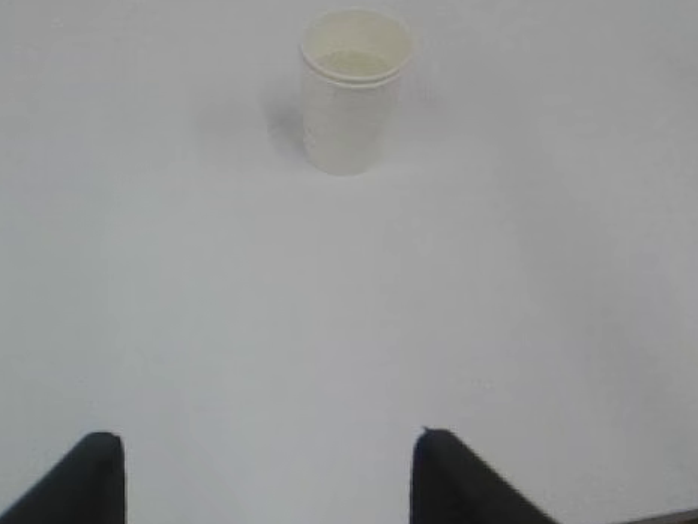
Question: Quick one: is the paper cup under 4 inches wide?
Options: No | Yes
Answer: Yes

Question: Roughly how long would you say the paper cup is?
Options: 4 inches | 8 inches
Answer: 4 inches

